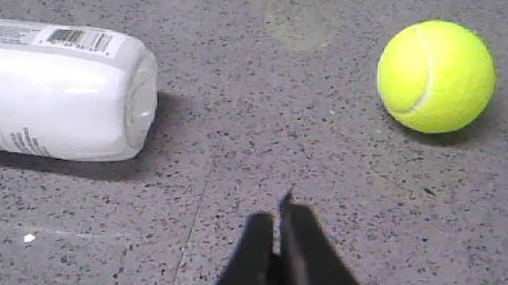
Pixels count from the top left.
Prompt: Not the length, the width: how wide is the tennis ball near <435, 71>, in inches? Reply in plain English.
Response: Close to 2.6 inches.

